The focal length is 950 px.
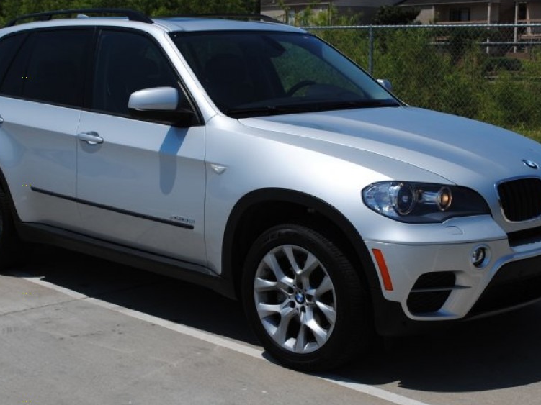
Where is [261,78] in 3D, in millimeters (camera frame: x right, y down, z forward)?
(-53, -762, 5869)

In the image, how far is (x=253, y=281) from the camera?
5.12 m

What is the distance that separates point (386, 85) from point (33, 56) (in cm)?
250

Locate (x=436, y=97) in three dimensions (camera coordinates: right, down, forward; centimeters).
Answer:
(242, -153, 1395)

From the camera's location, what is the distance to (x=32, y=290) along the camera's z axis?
664 centimetres

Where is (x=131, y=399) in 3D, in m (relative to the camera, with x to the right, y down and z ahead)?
(-0.68, 0.96, 4.63)

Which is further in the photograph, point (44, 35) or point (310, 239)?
point (44, 35)

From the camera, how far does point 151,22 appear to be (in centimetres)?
596

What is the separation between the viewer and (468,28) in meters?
13.3

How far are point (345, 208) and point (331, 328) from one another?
2.11 ft

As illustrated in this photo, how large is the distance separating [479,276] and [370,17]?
73.6 meters

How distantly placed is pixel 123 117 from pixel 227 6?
2326 centimetres

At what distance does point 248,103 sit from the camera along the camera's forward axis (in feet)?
18.3

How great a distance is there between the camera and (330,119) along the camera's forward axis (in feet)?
17.9

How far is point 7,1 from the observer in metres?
29.6

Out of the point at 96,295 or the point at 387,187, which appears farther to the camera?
the point at 96,295

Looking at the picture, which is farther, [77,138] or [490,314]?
[77,138]

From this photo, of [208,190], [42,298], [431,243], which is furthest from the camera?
[42,298]

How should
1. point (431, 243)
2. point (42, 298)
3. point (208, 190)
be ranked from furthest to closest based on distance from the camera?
point (42, 298) → point (208, 190) → point (431, 243)

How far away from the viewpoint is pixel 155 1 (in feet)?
84.2

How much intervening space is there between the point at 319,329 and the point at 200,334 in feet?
3.44

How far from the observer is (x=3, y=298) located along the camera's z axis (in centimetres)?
644

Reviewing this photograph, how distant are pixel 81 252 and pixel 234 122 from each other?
1.57m
